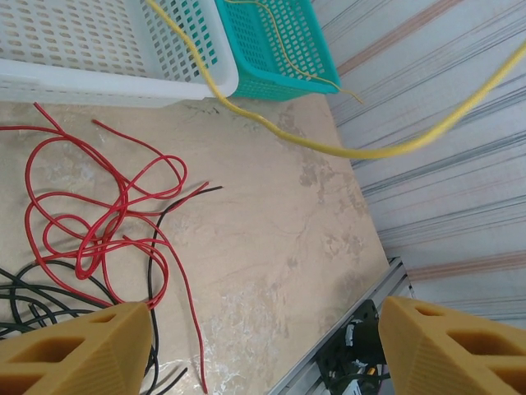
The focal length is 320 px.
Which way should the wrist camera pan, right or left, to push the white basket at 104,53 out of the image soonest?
right
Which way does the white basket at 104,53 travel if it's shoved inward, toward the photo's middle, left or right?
right
